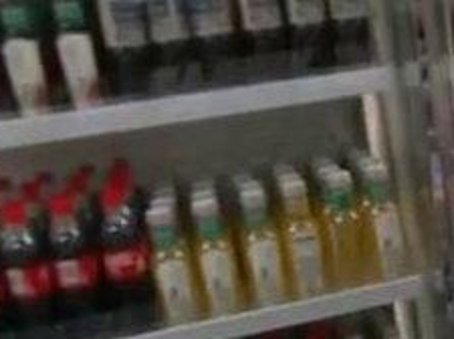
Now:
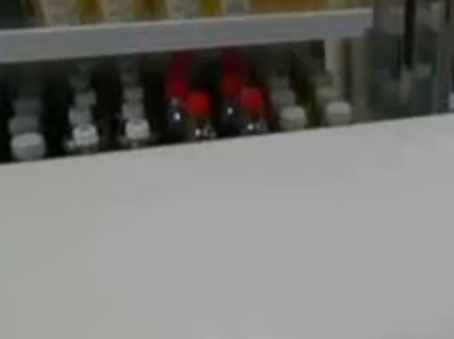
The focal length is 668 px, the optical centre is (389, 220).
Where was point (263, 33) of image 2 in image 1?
[335, 307]
